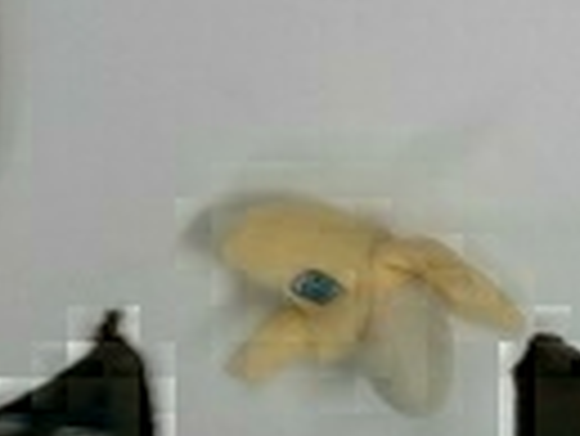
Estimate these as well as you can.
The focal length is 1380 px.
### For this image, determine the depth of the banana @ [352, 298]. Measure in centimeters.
59.1 centimeters.

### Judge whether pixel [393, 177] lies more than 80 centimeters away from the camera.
No.

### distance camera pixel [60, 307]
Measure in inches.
22.8 inches.

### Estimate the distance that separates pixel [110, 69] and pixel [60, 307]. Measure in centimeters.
10.3 centimeters.

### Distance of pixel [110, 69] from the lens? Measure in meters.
0.579 meters.

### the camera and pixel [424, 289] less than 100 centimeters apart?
Yes.

